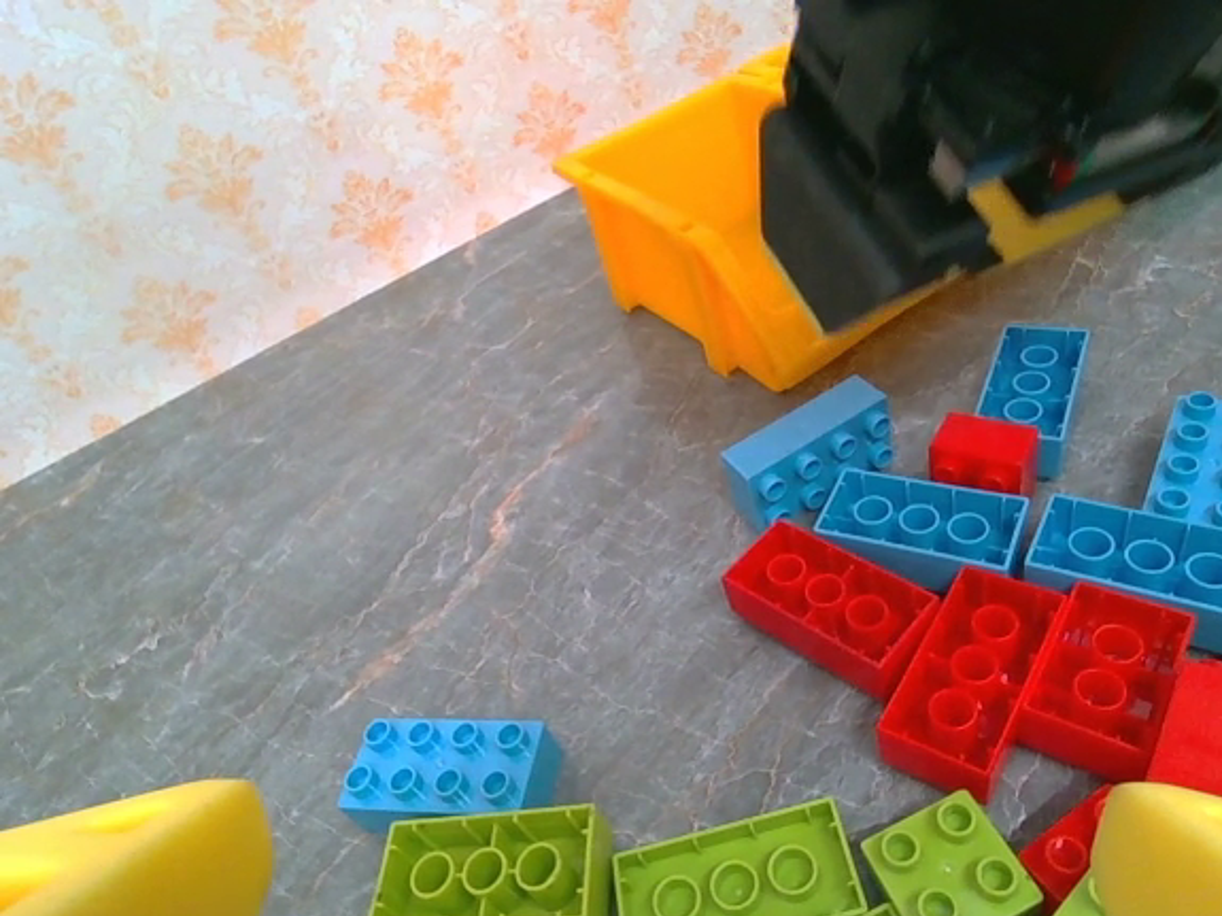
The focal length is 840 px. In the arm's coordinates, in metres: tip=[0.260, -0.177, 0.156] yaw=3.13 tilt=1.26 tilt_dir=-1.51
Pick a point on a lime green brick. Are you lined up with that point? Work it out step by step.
Lime green brick: pixel (513, 880)
Spot straight below the gripper: below the picture
Gap right in the picture ≈ -0.079 m
Gap up in the picture ≈ 0.051 m
Picture right, in the arm's axes = (cos(yaw), sin(yaw)) = (cos(3.13), sin(3.13)) = (-1.000, 0.012)
Picture up, in the arm's axes = (-sin(yaw), cos(yaw)) = (-0.012, -1.000)
Move = gap right · picture right + gap up · picture up = -0.079 · (-1.000, 0.012) + 0.051 · (-0.012, -1.000) = (0.078, -0.052) m
Target = tip + move = (0.260, -0.177) + (0.078, -0.052) = (0.338, -0.229) m
Length of the move = √(0.078² + (-0.052)²) = 0.094 m
Lined up (within 0.02 m)? 0.094 ≥ 0.02, so no
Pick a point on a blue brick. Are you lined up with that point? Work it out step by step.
Blue brick: pixel (417, 766)
Spot straight below the gripper: below the picture
Gap right in the picture ≈ -0.116 m
Gap up in the picture ≈ 0.090 m
Picture right, in the arm's axes = (cos(yaw), sin(yaw)) = (cos(3.13), sin(3.13)) = (-1.000, 0.012)
Picture up, in the arm's axes = (-sin(yaw), cos(yaw)) = (-0.012, -1.000)
Move = gap right · picture right + gap up · picture up = -0.116 · (-1.000, 0.012) + 0.090 · (-0.012, -1.000) = (0.115, -0.091) m
Target = tip + move = (0.260, -0.177) + (0.115, -0.091) = (0.375, -0.268) m
Length of the move = √(0.115² + (-0.091)²) = 0.147 m
Lined up (within 0.02 m)? 0.147 ≥ 0.02, so no
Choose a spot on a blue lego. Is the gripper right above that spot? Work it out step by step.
Blue lego: pixel (1206, 572)
Spot straight below the gripper: below the picture
Gap right in the picture ≈ 0.130 m
Gap up in the picture ≈ 0.121 m
Picture right, in the arm's axes = (cos(yaw), sin(yaw)) = (cos(3.13), sin(3.13)) = (-1.000, 0.012)
Picture up, in the arm's axes = (-sin(yaw), cos(yaw)) = (-0.012, -1.000)
Move = gap right · picture right + gap up · picture up = 0.130 · (-1.000, 0.012) + 0.121 · (-0.012, -1.000) = (-0.131, -0.119) m
Target = tip + move = (0.260, -0.177) + (-0.131, -0.119) = (0.129, -0.296) m
Length of the move = √((-0.131)² + (-0.119)²) = 0.177 m
Lined up (within 0.02 m)? 0.177 ≥ 0.02, so no
